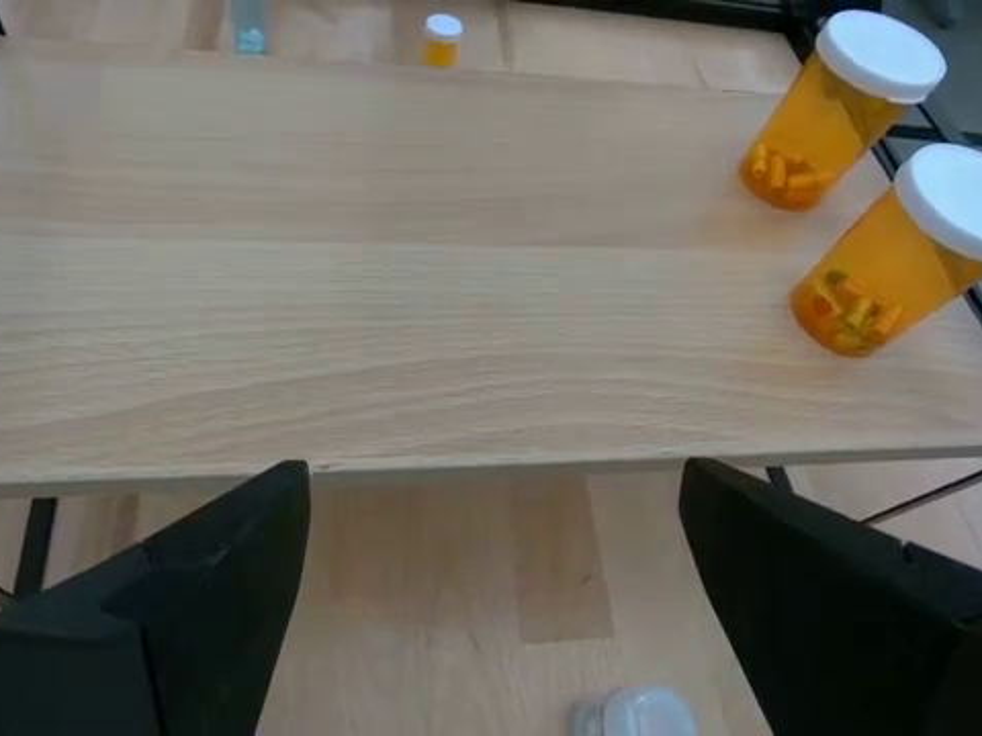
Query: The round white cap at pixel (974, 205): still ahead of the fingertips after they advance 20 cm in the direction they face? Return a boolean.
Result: false
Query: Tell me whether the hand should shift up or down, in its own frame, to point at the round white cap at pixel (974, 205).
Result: Shift up.
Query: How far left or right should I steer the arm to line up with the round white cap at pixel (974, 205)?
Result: About 15.1 cm right.
